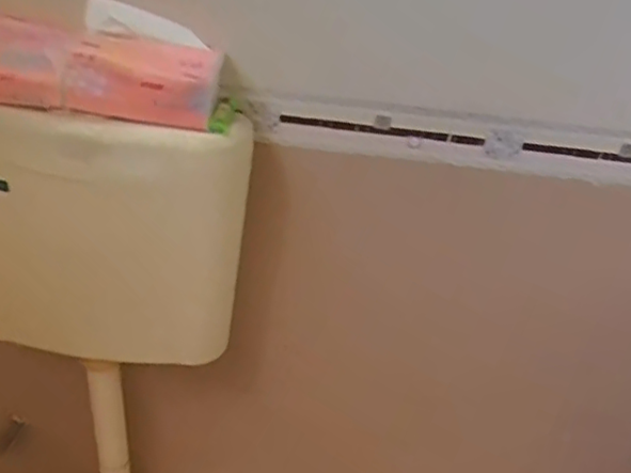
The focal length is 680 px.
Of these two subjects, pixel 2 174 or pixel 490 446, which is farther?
pixel 490 446

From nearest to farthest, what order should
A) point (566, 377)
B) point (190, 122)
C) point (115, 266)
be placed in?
point (190, 122) → point (115, 266) → point (566, 377)

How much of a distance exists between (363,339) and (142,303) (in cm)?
41.1

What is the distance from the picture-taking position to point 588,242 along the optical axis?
1009 millimetres

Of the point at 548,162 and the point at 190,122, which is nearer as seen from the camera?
the point at 190,122

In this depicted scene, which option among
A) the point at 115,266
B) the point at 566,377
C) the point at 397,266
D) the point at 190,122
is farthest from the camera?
the point at 566,377

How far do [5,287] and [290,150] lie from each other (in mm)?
407

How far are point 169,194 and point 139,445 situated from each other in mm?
555

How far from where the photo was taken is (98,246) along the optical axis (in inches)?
32.65

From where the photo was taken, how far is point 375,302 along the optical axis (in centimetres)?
110.3

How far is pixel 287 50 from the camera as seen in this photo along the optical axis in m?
1.12

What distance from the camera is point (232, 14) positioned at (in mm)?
1139

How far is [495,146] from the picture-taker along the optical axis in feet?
2.82

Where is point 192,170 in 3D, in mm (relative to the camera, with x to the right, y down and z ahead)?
(-140, -75, 778)

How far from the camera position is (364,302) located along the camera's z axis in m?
1.10

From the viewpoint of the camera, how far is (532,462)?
1.30 meters

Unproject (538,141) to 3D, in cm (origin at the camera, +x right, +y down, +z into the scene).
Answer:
(27.4, -11.7, 85.6)

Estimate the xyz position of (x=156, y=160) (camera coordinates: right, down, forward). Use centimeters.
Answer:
(-18.0, -8.5, 76.9)

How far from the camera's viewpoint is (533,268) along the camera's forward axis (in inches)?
41.82

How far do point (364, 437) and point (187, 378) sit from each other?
1.166 ft

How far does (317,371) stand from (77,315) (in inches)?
16.41

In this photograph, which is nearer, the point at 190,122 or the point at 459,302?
the point at 190,122

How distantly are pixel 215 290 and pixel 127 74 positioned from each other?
11.82 inches
